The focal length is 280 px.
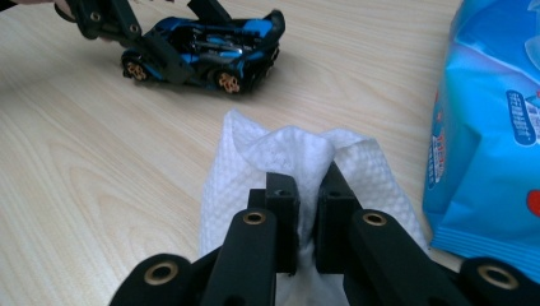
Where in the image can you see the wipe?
[299,160]

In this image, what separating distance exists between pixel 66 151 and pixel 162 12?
223 mm

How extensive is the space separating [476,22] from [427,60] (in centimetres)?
7.1

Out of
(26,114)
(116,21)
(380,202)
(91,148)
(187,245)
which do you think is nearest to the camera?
(380,202)

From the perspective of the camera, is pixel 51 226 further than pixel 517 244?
Yes

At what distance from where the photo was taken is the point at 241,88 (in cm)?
21.1

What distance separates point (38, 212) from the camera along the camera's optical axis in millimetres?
181

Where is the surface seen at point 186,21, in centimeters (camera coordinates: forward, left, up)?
(24.0, 7.2, 11.6)

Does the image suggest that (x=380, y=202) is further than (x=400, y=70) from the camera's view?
No

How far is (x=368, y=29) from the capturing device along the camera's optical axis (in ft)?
0.863

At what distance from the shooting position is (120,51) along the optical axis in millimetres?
298

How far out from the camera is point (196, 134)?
0.206 metres

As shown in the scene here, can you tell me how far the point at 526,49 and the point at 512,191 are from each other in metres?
0.083

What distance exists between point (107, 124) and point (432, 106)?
0.821 ft

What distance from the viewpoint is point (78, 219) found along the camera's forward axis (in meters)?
0.174

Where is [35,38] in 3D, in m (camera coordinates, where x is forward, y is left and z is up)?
(0.347, 0.296, 0.145)

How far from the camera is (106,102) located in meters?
0.245

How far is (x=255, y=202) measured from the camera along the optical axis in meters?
0.086
